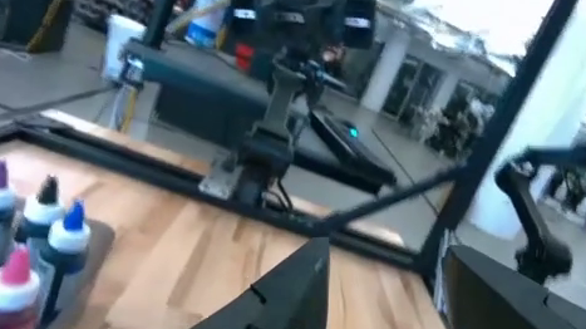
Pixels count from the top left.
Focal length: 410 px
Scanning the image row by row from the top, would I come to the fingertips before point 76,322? Yep
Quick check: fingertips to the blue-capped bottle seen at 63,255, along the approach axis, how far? Approx. 18.8 centimeters
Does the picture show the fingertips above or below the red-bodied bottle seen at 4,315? Above
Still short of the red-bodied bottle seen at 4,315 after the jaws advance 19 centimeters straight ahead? Nope
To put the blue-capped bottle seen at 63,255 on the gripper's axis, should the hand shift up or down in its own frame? Down
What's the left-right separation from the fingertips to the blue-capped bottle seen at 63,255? Left 24.3 centimeters
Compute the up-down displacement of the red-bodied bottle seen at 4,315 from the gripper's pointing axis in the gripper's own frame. Down 11.5 centimeters
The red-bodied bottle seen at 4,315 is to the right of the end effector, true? Nope
